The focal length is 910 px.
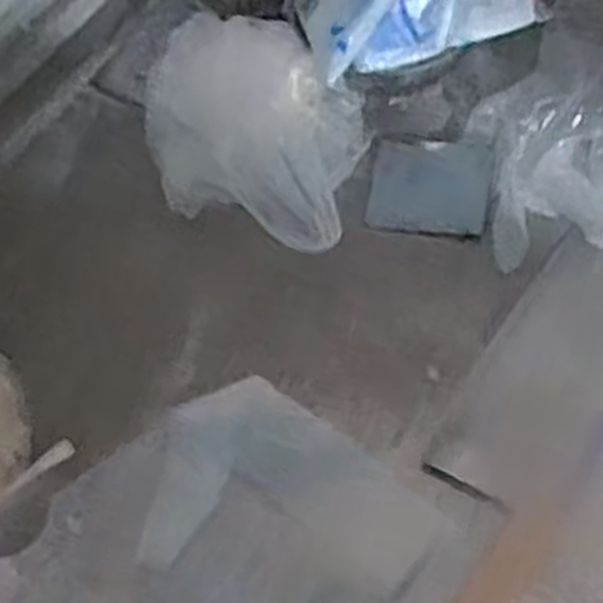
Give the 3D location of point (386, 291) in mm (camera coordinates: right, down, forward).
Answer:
(59, -6, 625)

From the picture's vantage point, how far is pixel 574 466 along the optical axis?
0.528 meters

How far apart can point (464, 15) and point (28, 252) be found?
0.351 metres

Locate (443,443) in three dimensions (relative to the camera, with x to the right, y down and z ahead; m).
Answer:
(0.088, 0.088, 0.552)

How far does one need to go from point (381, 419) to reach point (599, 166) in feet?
0.788

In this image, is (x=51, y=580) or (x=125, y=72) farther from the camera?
(x=125, y=72)

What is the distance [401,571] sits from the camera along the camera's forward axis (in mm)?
516

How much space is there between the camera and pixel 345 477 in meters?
0.552

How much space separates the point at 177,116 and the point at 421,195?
0.575 ft

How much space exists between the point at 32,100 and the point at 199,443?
319 millimetres

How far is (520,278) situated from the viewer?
24.01 inches

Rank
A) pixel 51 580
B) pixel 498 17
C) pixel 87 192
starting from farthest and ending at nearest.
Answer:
pixel 87 192 > pixel 498 17 > pixel 51 580

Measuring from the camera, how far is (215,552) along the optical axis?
539 millimetres

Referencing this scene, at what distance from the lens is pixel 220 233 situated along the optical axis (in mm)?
675

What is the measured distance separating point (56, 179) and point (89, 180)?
2.5cm

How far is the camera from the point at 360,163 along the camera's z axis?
0.682 m

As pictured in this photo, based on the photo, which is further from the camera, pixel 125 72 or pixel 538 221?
pixel 125 72

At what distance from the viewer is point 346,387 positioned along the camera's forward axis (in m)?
0.594

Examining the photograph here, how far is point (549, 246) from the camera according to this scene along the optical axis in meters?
0.622

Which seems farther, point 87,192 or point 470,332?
point 87,192

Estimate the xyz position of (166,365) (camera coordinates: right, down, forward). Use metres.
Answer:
(-0.087, 0.044, 0.628)

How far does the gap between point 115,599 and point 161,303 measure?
21.0 centimetres

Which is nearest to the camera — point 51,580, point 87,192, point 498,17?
point 51,580
